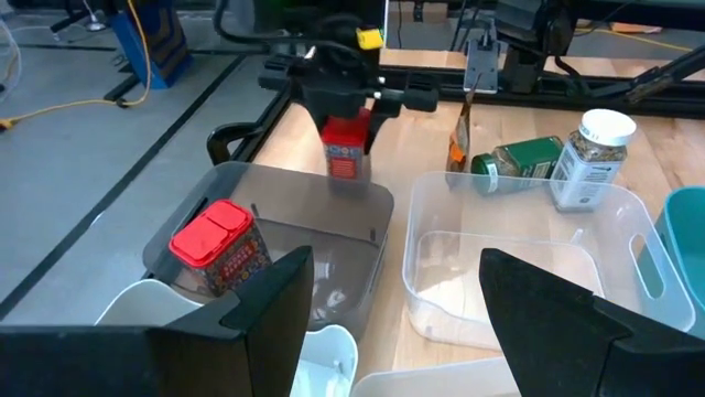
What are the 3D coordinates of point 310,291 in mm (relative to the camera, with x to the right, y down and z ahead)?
(-13, 25, 99)

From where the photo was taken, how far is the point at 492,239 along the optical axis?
15.04 inches

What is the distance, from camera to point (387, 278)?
0.360 meters

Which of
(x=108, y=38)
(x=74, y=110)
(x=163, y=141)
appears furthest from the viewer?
(x=108, y=38)

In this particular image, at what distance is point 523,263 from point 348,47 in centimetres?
24.3

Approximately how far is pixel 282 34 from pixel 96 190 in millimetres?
1892

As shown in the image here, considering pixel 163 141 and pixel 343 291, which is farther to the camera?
pixel 163 141

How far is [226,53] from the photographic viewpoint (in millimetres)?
2674

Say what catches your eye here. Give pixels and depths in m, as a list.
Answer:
- red boxy tin (344, 151): 0.392 m

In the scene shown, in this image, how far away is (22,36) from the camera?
3.150 m

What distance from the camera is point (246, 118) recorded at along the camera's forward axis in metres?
2.060

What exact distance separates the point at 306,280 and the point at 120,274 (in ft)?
5.230

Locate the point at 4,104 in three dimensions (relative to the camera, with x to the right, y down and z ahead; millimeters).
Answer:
(-2357, -661, 2378)

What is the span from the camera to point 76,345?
0.035 meters

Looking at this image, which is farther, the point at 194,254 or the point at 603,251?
the point at 603,251

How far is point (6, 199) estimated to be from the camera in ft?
5.680

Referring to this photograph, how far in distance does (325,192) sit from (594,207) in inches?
10.99

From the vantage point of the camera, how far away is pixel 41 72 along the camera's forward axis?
2.667m
